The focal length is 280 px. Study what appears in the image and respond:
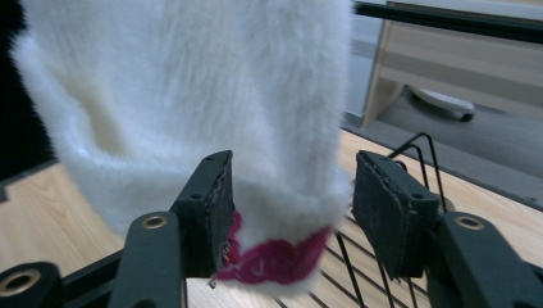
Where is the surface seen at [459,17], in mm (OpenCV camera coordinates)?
(572, -414, 840)

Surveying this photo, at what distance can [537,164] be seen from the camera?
1.361m

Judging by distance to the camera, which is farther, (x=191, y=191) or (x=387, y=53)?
(x=387, y=53)

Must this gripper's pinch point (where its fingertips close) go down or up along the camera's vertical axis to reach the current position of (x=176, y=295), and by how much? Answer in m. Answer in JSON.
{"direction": "down", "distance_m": 0.017}

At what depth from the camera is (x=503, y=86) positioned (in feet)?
3.683

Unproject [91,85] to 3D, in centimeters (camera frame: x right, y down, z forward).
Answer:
(-10.4, -4.0, 16.0)

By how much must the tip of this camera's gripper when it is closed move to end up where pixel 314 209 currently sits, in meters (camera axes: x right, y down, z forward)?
(0.011, 0.019, 0.016)

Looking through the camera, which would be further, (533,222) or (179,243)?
(533,222)

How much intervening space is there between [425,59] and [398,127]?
0.461 metres

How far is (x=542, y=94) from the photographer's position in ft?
3.477

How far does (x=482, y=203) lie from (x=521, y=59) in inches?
38.85

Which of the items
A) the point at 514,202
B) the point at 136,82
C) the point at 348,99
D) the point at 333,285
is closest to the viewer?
the point at 136,82

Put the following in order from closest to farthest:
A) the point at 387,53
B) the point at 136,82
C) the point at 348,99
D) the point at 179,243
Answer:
1. the point at 179,243
2. the point at 136,82
3. the point at 387,53
4. the point at 348,99

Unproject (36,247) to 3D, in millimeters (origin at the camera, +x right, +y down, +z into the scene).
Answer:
(-315, 125, 371)

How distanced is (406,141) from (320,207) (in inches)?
62.15

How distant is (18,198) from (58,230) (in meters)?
0.117

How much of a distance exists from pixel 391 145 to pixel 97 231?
1.440m

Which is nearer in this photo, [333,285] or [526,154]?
[333,285]

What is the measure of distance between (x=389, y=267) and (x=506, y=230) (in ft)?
1.423

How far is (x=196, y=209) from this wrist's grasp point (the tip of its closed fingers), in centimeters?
5.0

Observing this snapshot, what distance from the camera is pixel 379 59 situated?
55.00 inches

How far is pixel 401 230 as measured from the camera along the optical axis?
7.2cm

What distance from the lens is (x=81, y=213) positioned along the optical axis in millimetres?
414

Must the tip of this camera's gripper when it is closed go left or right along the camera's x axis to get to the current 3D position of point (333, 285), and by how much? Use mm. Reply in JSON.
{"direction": "right", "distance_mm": 65}

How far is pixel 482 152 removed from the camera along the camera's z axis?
1443mm

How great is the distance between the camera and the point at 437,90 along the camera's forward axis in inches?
51.12

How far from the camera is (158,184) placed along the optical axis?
0.460ft
